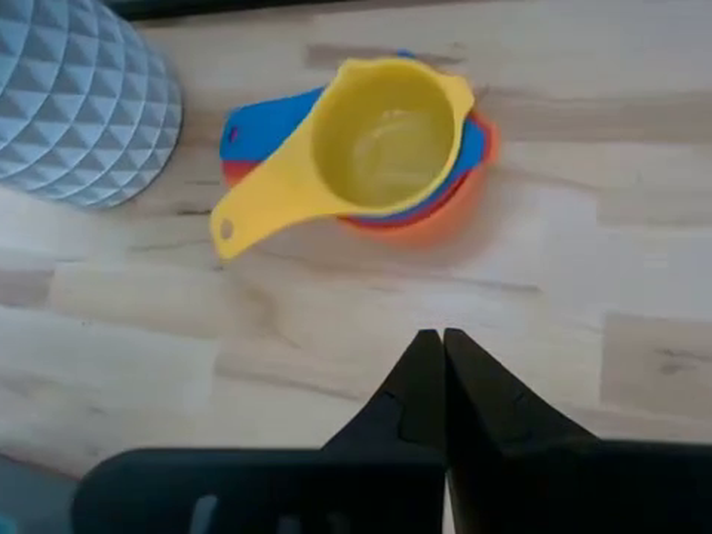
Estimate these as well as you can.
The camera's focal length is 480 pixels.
> Need depth of point [574, 281] from the camera. Give it in meters.
0.237 metres
> What's the depth to point [31, 417] (meters)?
0.344 metres
> What is the depth separation between point [568, 74] and point [73, 416], the farther of the two (meters)?
0.075 metres
> Depth of point [490, 330] from the viewer (meters)?
0.247 metres
> Can you estimate how far point [490, 330] is from point [31, 417] (meters)?
0.318 metres
> Based on this photo, what's the distance between point [73, 416] and point [574, 281] (meters)?
0.328 metres
